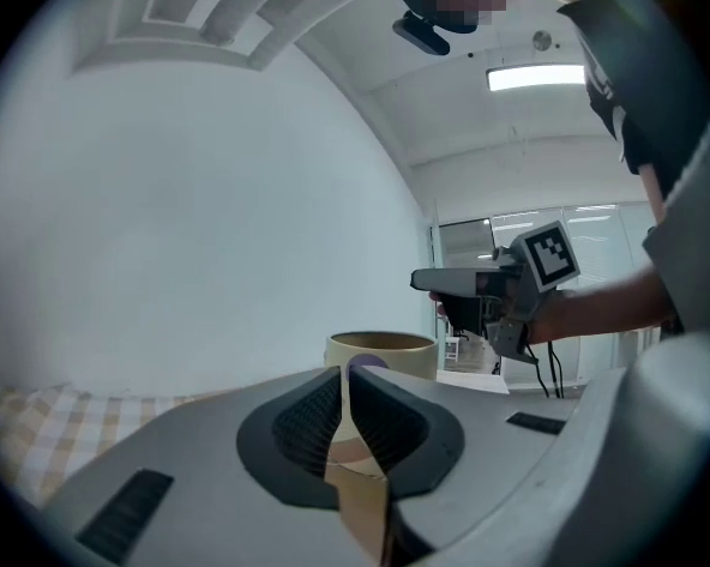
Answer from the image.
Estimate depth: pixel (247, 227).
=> 44.7 cm
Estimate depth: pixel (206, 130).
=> 31.2 cm
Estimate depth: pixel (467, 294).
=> 18.5 cm
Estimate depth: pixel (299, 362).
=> 57.0 cm
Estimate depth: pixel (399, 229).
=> 153.1 cm
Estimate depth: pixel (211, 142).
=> 33.2 cm
